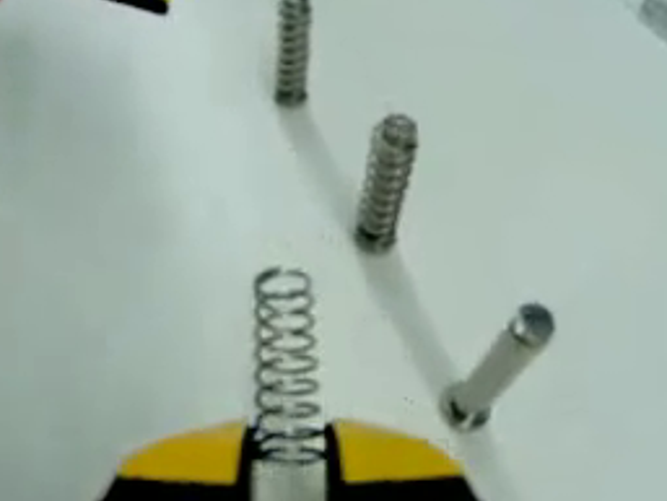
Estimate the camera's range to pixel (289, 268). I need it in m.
roughly 0.202 metres

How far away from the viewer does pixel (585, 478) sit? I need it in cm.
roughly 16.0 centimetres

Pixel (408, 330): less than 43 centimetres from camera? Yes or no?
yes

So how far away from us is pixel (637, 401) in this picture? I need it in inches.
roughly 7.0 inches

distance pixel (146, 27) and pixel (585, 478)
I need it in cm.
roughly 32.2 centimetres

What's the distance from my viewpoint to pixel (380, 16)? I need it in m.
roughly 0.329 metres

